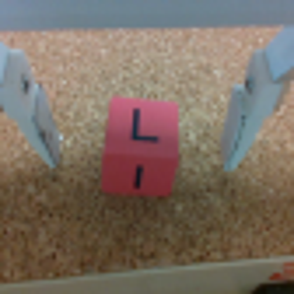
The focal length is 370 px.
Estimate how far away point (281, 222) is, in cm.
18.8
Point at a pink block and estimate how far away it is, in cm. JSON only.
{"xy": [141, 152], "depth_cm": 16.4}
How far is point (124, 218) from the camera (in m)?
0.182
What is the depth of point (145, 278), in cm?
17.7
